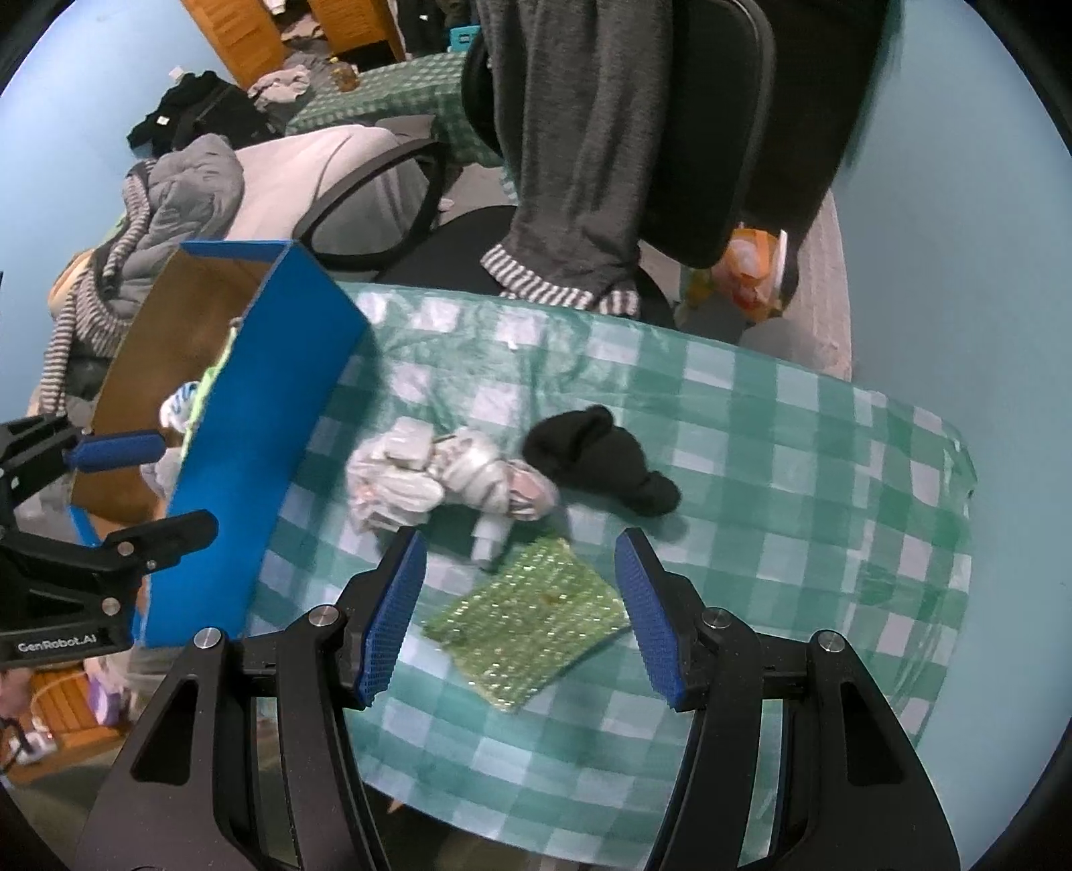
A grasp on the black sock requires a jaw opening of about 4.4 cm.
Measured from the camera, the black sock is 22.8 cm away.
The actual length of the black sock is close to 8.9 cm.
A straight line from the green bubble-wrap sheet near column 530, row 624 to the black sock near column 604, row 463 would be 10.3 cm long.
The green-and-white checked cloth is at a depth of 24.4 cm.
